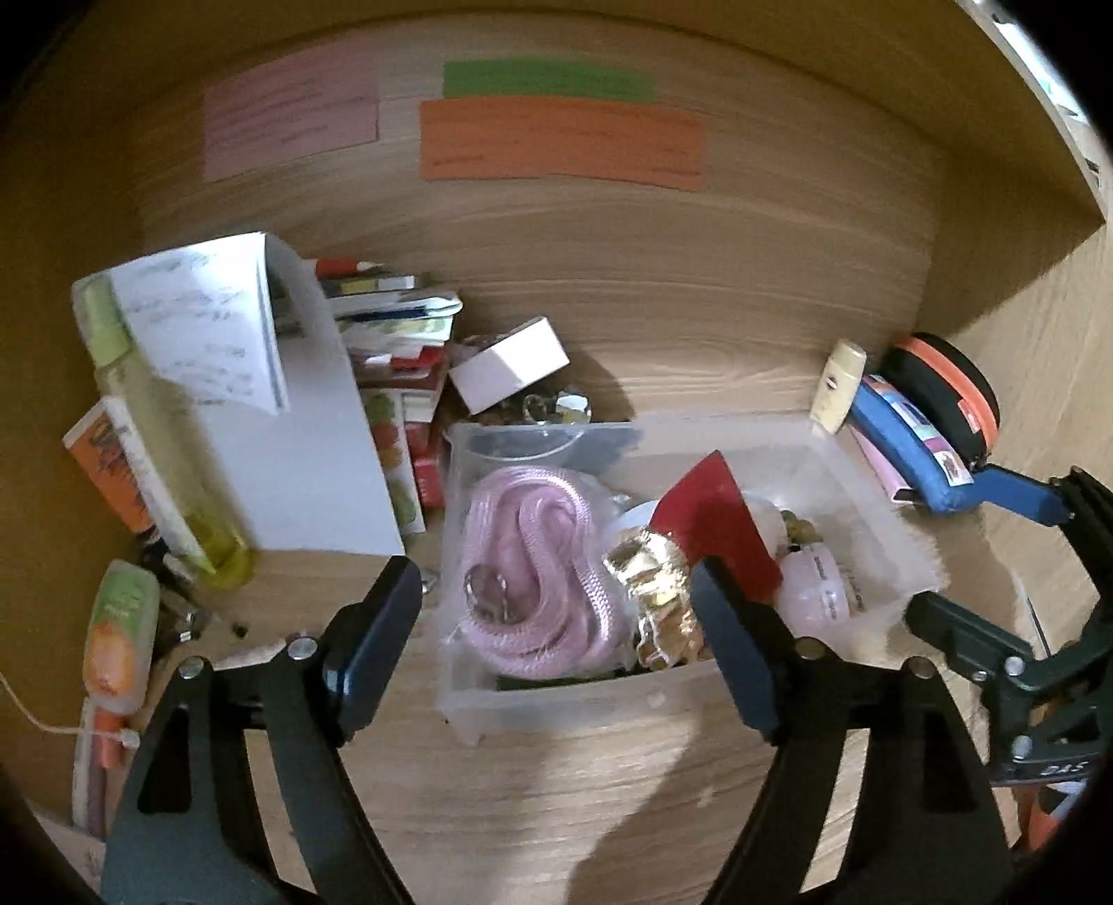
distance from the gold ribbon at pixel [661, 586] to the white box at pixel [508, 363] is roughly 0.169 m
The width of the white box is 0.032 m.
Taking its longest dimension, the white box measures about 0.070 m.
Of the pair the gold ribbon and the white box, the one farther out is the white box.
